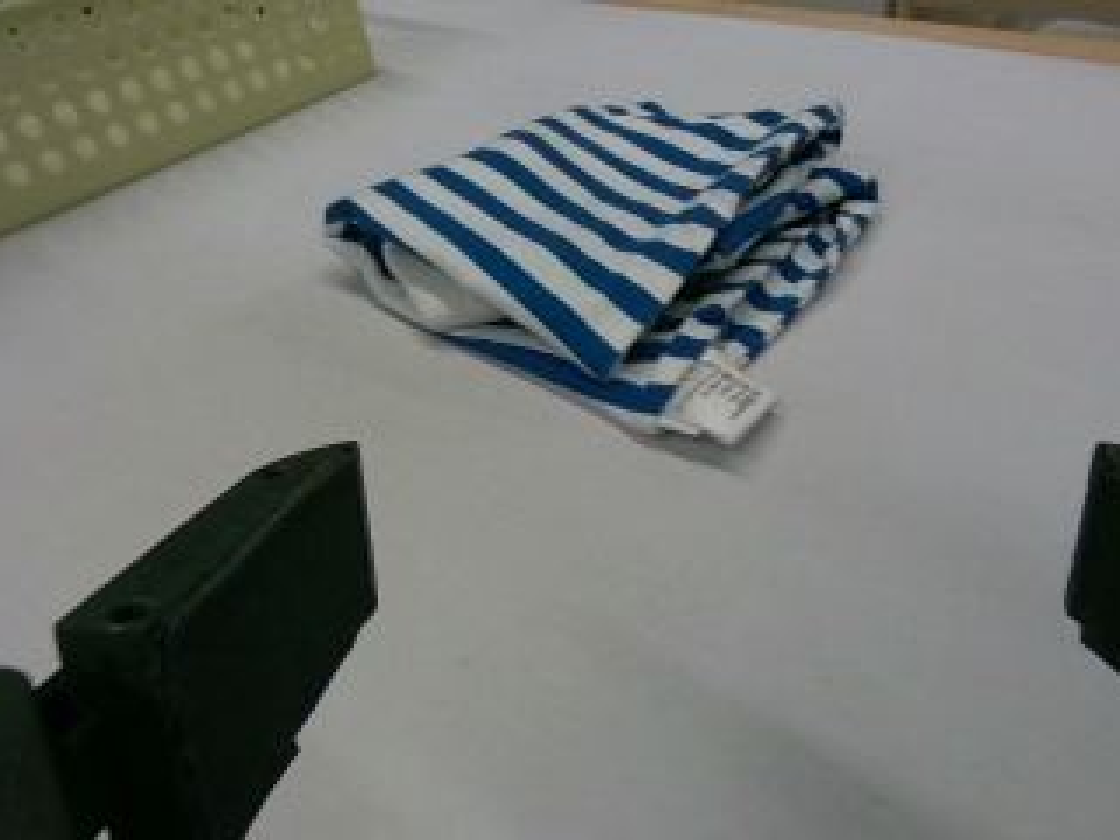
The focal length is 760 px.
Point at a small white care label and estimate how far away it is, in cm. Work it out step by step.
Location: (719, 404)
Opposite edges: (688, 379), (750, 426)
Apparent span = sqrt((750 - 688)^2 + (426 - 379)^2) = 78 px
Actual span ≈ 2.1 cm
Distance = focal length * actual span / apparent span = 760 * 2.1 / 78 = 20.5 cm
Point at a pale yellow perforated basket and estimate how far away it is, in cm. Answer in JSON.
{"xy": [71, 96], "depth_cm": 33.3}
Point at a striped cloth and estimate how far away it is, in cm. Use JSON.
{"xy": [621, 243], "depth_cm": 23.3}
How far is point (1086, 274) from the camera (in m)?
0.238
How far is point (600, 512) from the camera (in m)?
0.187
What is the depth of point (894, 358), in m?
0.218
